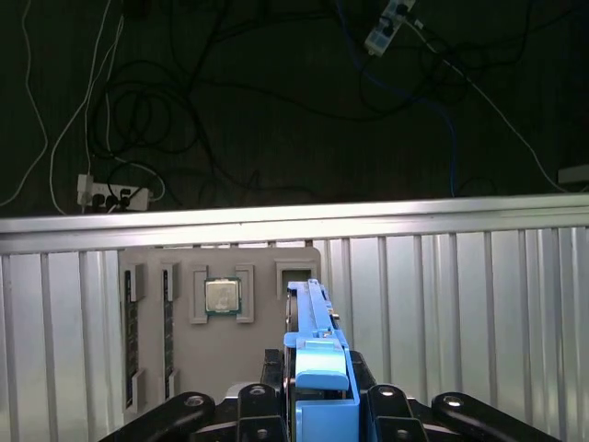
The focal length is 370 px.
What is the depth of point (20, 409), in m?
0.375
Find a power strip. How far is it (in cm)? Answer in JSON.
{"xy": [383, 32], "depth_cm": 122.2}
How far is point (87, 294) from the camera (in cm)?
37.8
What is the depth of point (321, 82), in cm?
121.9
